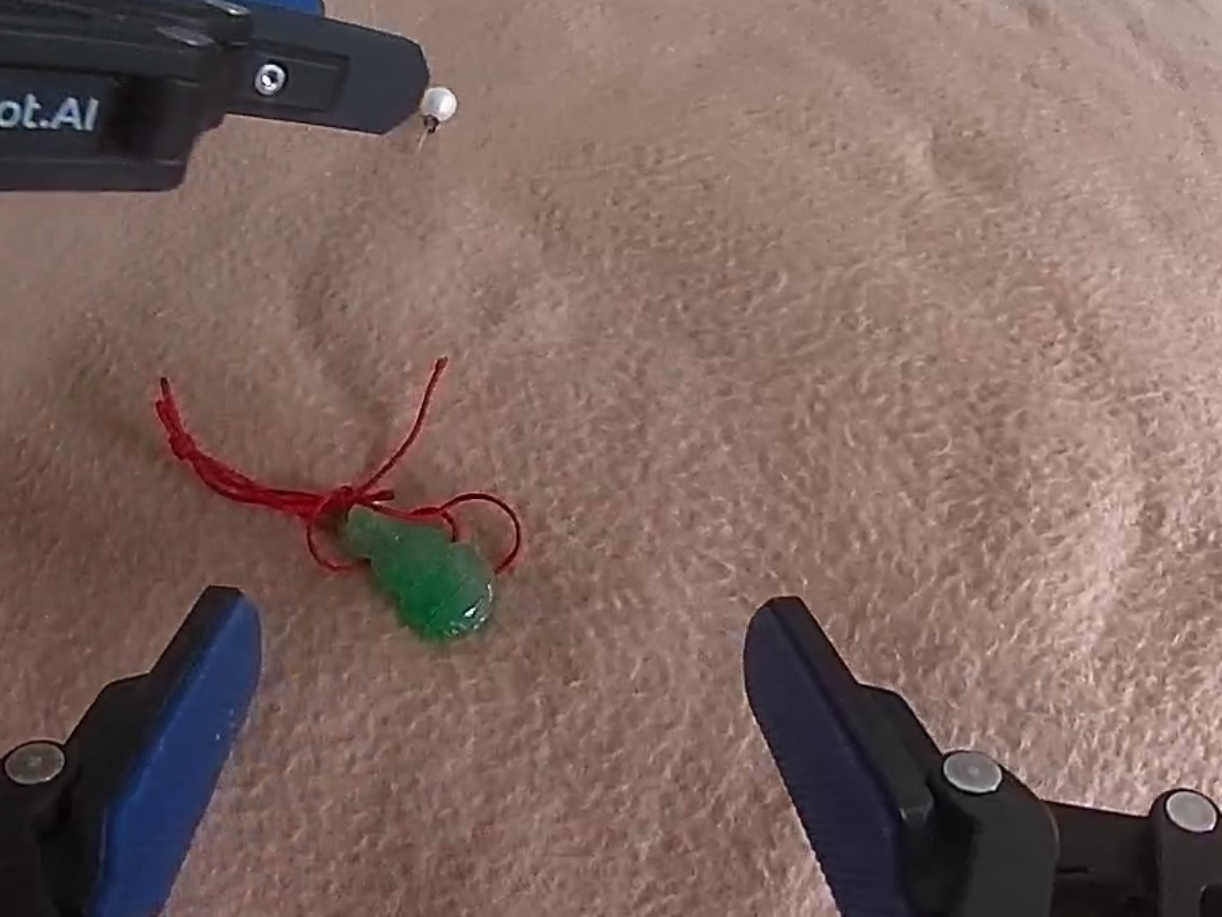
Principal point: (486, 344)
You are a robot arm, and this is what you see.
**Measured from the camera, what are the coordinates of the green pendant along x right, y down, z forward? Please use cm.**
(-1.1, 3.4, 13.9)

